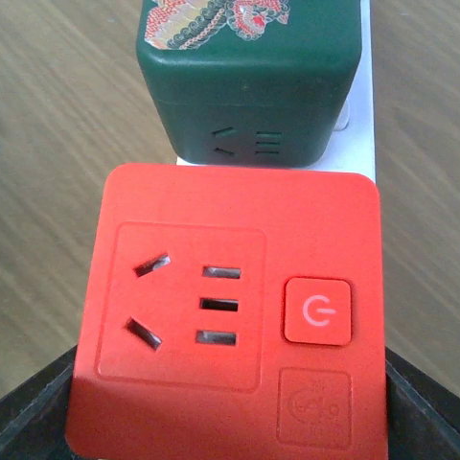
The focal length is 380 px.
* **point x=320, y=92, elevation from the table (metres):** 0.08
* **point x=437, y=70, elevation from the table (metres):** 0.00
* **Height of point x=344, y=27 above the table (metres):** 0.10
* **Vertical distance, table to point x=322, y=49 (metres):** 0.09
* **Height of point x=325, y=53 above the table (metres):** 0.09
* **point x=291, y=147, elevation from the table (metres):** 0.06
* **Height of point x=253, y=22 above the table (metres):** 0.09
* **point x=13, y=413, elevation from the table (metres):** 0.10
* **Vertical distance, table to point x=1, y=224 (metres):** 0.00
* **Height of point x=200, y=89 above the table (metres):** 0.08
